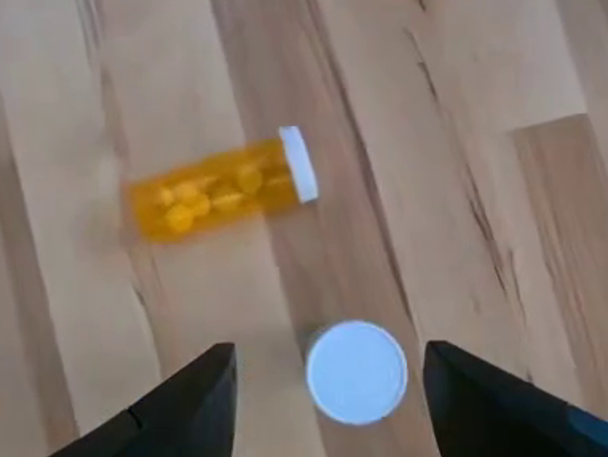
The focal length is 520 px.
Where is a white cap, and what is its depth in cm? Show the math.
Location: (358, 371)
Edges: (356, 320), (356, 425)
Apparent size = 425 - 320 = 105 px
Physical size ≈ 2.7 cm
Depth = focal length · physical size / apparent size = 520 · 2.7 / 105 = 13.4 cm
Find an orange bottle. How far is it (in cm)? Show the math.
Location: (224, 187)
Edges: (132, 214), (310, 160)
Apparent size = √((310 - 132)² + (214 - 160)²) = 186 px
Physical size ≈ 6.7 cm
Depth = focal length · physical size / apparent size = 520 · 6.7 / 186 = 18.7 cm
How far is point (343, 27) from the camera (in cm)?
20.1
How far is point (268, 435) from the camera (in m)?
0.19
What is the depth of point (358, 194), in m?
0.20
